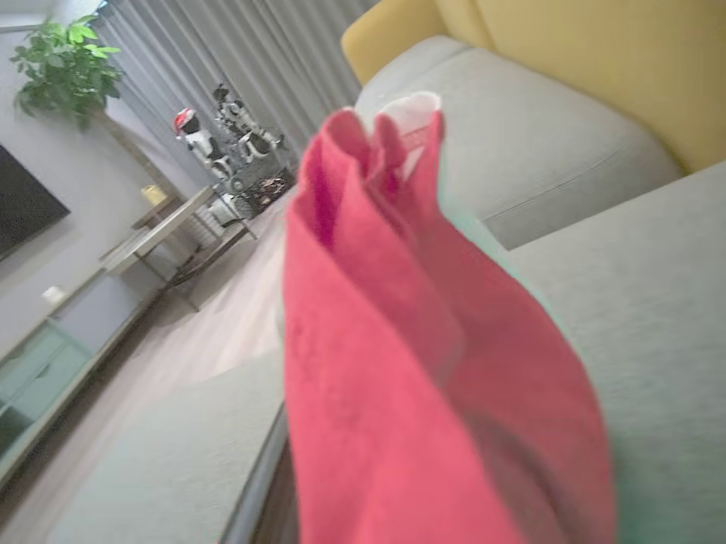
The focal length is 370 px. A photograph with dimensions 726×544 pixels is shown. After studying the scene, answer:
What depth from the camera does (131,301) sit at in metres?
2.340

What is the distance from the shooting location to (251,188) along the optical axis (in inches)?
126.84

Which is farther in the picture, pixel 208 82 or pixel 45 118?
pixel 208 82

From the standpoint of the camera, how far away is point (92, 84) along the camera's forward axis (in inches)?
110.82

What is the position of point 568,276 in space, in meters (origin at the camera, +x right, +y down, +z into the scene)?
(0.130, 0.004, 0.244)

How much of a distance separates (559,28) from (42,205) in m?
2.891

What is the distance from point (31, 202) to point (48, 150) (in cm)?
54.9

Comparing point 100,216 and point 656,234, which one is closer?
point 656,234

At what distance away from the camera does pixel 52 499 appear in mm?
1286

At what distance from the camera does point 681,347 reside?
166mm

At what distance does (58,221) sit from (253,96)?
195.2 centimetres

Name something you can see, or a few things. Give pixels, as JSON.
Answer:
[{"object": "red cloth", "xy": [414, 363]}]

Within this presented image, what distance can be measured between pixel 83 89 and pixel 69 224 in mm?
1157

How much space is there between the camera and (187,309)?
7.258 ft

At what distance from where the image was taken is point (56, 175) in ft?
8.187

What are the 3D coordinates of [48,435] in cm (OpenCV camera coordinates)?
(-180.6, 93.4, 191.9)

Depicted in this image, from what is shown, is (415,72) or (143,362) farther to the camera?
(143,362)

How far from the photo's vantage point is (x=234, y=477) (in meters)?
0.261
